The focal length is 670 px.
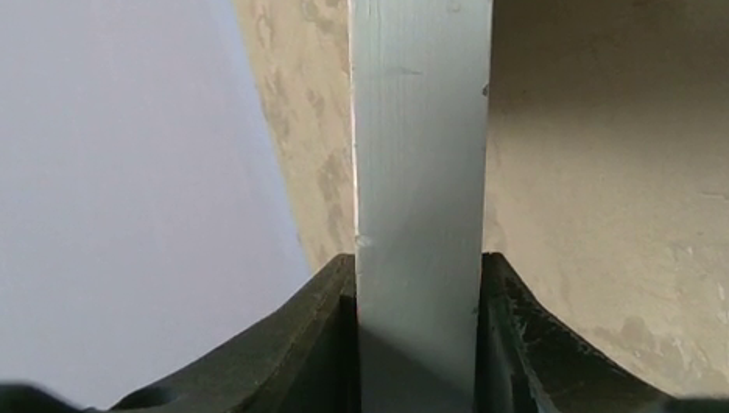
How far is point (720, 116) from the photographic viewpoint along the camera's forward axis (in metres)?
0.238

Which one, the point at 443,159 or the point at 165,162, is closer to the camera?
the point at 443,159

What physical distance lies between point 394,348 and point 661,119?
0.638 feet

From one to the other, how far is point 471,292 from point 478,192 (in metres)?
0.018

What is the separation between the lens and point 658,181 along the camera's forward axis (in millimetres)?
272

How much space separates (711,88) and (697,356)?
11.8 cm

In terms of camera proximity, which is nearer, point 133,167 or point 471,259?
point 471,259

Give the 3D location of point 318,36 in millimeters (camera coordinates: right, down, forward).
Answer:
(-33, -127, 504)

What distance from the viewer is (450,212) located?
0.359 ft

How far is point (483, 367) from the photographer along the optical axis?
0.391 feet

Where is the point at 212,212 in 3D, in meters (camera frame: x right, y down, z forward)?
(-0.136, 0.005, 0.638)

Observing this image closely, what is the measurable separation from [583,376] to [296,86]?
49.9 centimetres

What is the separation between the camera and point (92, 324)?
589mm

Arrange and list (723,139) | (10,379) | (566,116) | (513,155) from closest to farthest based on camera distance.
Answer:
(723,139)
(566,116)
(513,155)
(10,379)

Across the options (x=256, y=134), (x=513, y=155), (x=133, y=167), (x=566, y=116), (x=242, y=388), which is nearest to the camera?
(x=242, y=388)

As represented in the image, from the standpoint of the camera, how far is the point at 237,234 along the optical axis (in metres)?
0.646

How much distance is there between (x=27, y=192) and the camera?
22.87 inches

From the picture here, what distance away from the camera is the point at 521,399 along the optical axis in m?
0.080

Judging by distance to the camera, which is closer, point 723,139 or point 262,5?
point 723,139

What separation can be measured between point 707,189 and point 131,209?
0.491m

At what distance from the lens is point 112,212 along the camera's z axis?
0.606m

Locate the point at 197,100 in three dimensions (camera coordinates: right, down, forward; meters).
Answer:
(-0.153, -0.099, 0.645)

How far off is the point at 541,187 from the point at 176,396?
28.2 cm
